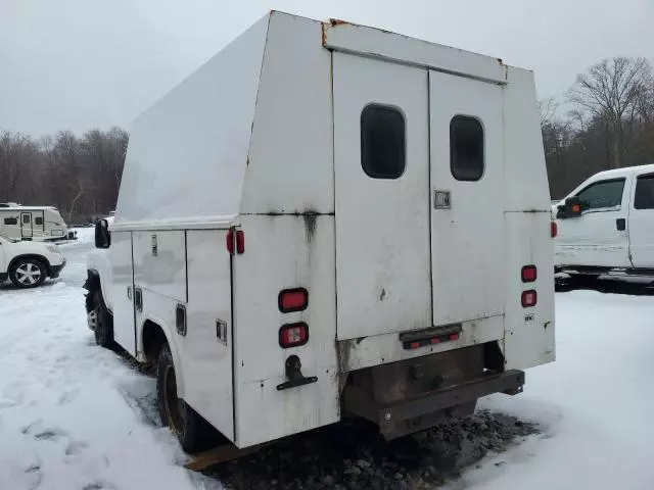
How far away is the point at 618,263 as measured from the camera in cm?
980

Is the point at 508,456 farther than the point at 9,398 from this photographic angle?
No

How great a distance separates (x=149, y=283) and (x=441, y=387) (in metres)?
2.42

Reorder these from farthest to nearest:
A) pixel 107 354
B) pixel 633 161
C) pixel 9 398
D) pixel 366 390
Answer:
pixel 633 161, pixel 107 354, pixel 9 398, pixel 366 390

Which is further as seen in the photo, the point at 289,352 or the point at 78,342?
the point at 78,342

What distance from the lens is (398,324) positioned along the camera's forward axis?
11.3 feet

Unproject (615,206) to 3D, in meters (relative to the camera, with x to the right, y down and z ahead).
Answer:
(5.30, -0.70, 9.91)

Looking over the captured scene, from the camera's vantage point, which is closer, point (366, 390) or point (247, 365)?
point (247, 365)

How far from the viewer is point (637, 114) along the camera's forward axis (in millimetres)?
51875

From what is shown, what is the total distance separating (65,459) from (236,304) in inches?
83.0

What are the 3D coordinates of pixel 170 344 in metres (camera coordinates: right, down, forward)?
(-1.14, 0.72, 3.92)

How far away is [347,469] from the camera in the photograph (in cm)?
382

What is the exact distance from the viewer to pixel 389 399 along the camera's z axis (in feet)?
11.5

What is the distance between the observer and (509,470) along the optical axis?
367 cm

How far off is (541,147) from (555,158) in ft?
159

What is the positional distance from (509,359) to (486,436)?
697 millimetres

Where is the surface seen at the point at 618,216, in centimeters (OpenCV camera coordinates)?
(528, -51, 977)

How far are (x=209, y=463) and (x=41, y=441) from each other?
4.80 ft

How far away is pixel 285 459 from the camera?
397 centimetres

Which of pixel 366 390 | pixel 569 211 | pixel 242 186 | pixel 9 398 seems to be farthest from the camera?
pixel 569 211

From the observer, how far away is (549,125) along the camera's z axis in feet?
171

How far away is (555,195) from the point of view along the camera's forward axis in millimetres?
41406

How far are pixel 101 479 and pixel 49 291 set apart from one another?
11.5 m
